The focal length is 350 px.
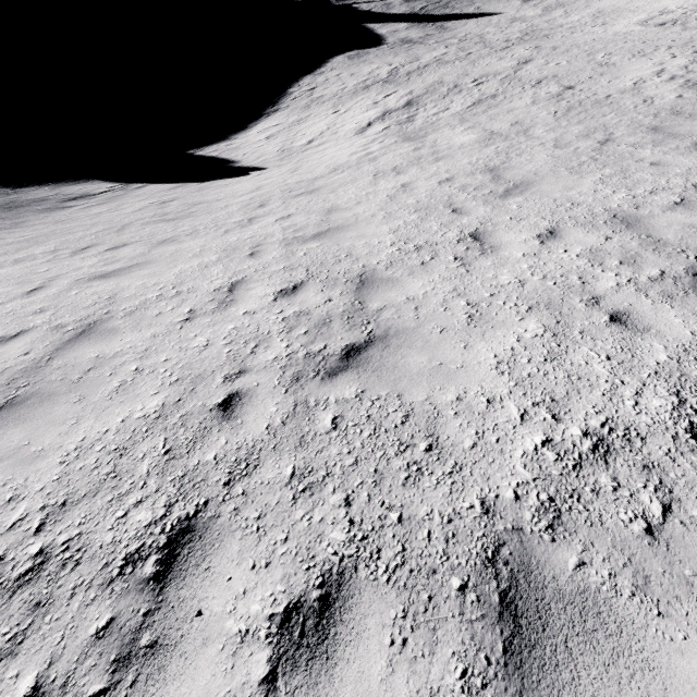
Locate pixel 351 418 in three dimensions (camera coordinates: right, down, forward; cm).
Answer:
(2, 64, 315)

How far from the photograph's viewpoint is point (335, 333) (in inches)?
167

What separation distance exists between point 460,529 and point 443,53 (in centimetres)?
3661

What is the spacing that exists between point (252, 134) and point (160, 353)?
23.1m

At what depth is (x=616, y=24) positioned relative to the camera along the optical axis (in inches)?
901

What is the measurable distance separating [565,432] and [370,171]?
10.5 metres

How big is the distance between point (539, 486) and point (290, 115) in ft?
92.5

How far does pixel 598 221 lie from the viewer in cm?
550

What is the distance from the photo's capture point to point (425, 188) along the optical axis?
8.55 meters

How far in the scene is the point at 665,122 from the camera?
882cm

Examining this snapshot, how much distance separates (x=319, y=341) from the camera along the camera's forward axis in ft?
13.6

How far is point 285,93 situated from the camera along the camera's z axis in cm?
2880

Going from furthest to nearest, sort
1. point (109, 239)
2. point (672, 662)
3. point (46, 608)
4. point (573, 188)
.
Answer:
point (109, 239) > point (573, 188) > point (46, 608) > point (672, 662)

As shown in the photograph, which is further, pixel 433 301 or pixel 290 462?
pixel 433 301

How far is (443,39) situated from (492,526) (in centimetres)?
4788

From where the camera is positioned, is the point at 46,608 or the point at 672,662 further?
the point at 46,608

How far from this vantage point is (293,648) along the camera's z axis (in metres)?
1.90

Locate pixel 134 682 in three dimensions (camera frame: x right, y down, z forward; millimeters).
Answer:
(-1138, 1774, 1853)

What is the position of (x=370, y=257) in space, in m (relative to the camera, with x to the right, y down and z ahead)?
(0.38, -1.56, 5.97)

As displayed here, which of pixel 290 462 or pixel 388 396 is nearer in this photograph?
pixel 290 462

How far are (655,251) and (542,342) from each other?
8.29ft

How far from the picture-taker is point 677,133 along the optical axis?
8055 mm

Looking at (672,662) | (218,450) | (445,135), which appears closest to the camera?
(672,662)
